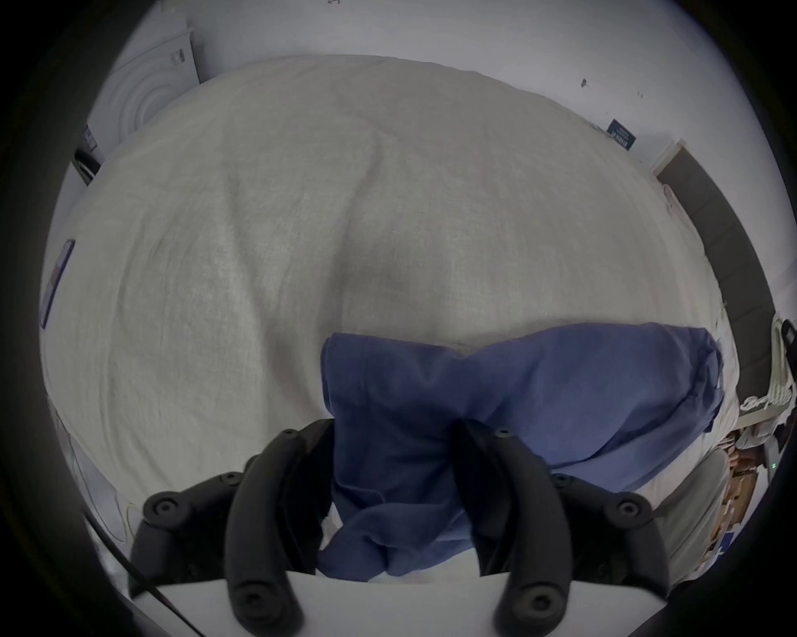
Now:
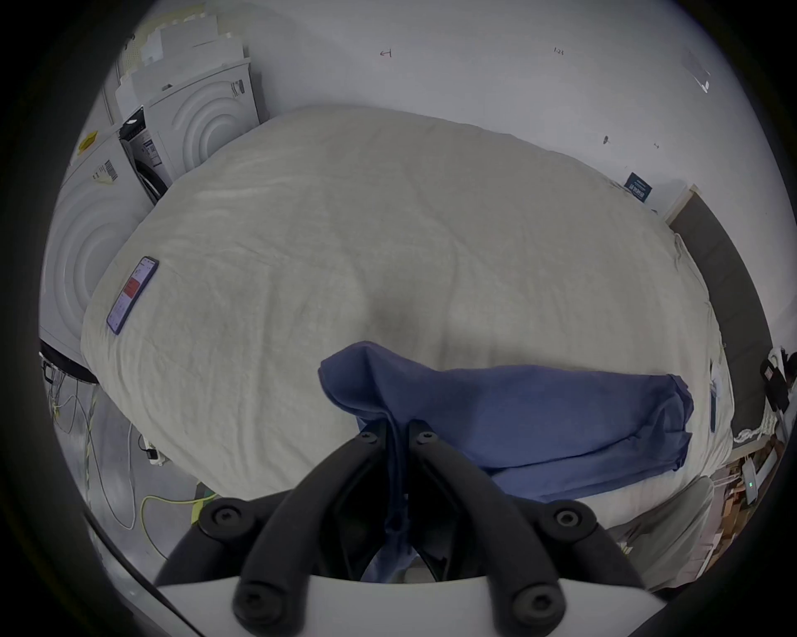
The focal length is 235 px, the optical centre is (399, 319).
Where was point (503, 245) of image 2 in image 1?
[456, 141]
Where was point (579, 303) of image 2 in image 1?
[577, 220]
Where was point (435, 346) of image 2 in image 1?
[324, 269]
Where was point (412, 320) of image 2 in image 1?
[290, 233]
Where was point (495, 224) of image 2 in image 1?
[446, 122]
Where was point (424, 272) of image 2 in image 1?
[324, 169]
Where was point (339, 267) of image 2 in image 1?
[210, 186]
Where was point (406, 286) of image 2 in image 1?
[292, 188]
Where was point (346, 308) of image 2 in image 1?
[202, 233]
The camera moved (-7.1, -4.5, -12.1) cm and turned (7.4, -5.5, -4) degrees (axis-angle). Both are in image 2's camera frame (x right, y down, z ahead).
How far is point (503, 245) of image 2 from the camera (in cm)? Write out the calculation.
Same point in image 1: (456, 141)
Lens distortion: too large to triangulate
Depth ≈ 34.2 cm
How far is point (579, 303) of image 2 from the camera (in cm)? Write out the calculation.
Same point in image 1: (577, 220)
Lens distortion: too large to triangulate
Depth ≈ 30.9 cm
